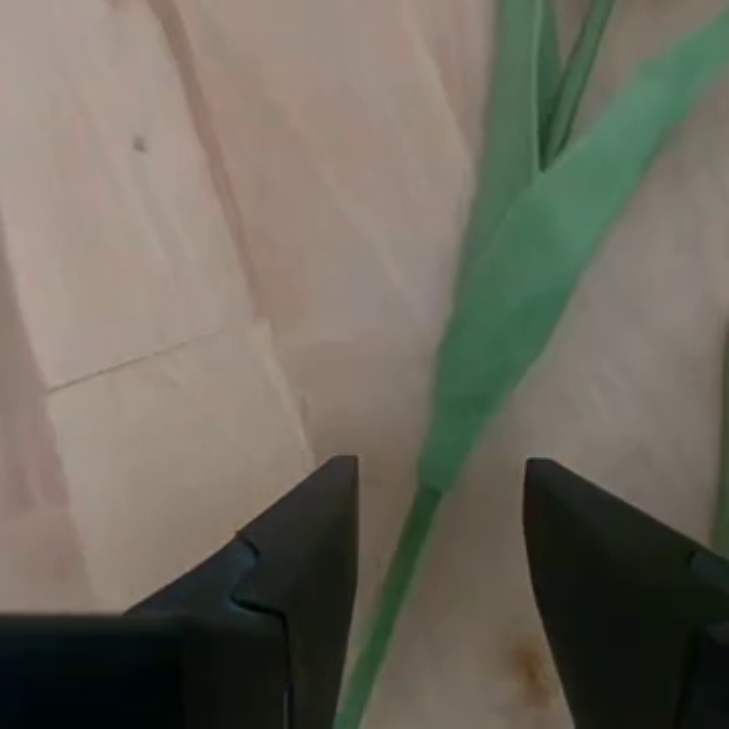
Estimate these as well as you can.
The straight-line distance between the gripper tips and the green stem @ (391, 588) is 0.9 inches.
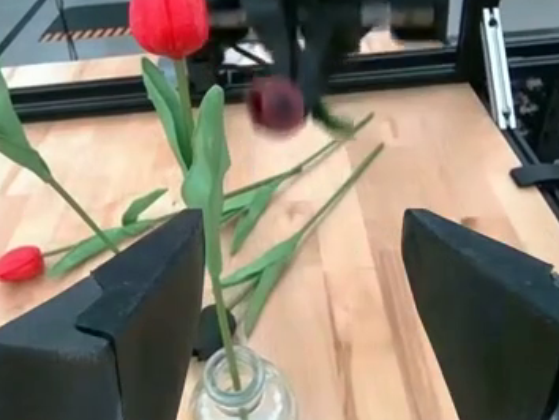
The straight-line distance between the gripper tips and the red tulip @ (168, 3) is 5.7 inches.
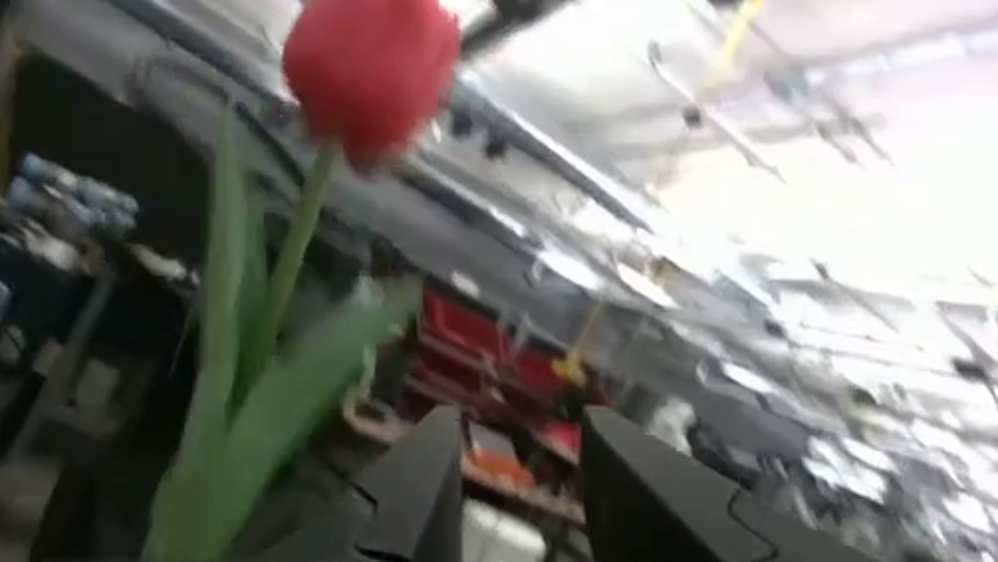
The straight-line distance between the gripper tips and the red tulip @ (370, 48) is 3.4 inches.
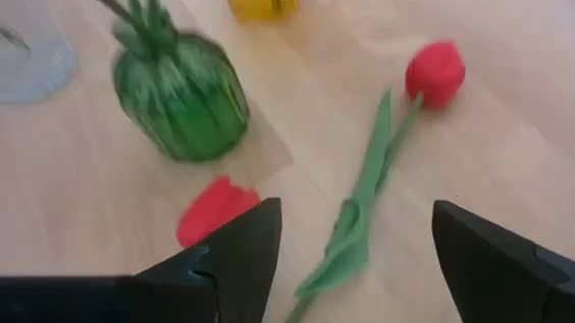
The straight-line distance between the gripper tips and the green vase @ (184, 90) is 4.2 inches.
